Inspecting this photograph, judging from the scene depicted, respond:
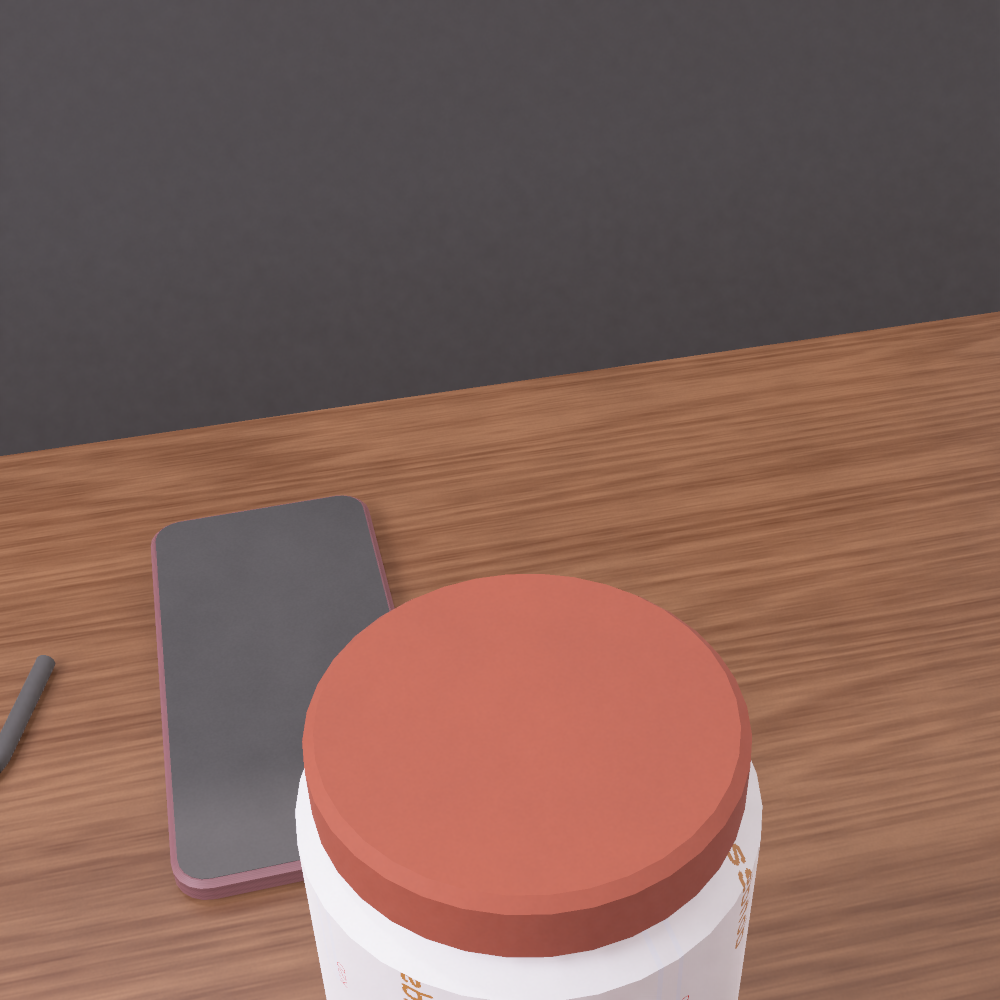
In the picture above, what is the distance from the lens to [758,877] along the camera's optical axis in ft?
1.256

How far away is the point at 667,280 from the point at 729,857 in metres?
0.638

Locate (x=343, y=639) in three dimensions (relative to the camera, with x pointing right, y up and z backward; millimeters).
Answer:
(-50, -45, -448)

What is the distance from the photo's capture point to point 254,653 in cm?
44.4

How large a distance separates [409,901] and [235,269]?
0.605m

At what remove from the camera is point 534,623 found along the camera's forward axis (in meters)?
0.253

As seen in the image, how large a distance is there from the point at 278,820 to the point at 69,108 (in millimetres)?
446

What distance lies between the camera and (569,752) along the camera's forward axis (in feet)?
0.751

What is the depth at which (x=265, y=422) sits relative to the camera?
1.826 feet

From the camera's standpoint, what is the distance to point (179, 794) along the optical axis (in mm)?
400

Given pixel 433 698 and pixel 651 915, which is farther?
pixel 433 698

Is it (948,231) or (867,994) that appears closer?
(867,994)

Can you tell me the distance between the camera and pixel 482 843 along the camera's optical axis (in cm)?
21.5

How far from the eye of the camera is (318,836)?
23.7 centimetres

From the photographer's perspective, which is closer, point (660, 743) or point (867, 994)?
point (660, 743)

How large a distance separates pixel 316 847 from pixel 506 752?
0.122 ft

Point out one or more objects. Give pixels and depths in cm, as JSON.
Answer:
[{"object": "jar", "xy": [529, 801], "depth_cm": 22.1}]

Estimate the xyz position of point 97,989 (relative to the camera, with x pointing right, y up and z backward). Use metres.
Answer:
(-0.104, -0.126, -0.362)
